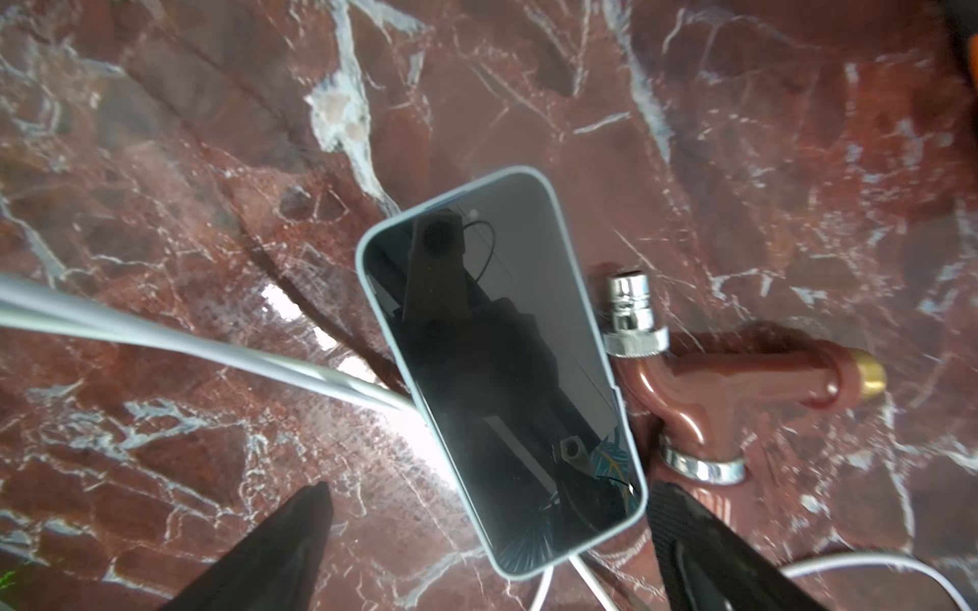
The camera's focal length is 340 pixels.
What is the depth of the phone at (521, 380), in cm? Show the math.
Actual span: about 15.1 cm
Edges: (439, 196), (594, 543)
Apparent span = sqrt((594 - 439)^2 + (543 - 196)^2) = 380 px
Distance = focal length * actual span / apparent span = 340 * 15.1 / 380 = 13.5 cm
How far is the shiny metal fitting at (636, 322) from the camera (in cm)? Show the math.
Actual span: about 3.0 cm
Edges: (636, 272), (636, 357)
Apparent span = 357 - 272 = 85 px
Distance = focal length * actual span / apparent span = 340 * 3.0 / 85 = 12.0 cm
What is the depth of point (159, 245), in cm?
12.6
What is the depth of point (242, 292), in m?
0.13
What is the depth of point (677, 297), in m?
0.15
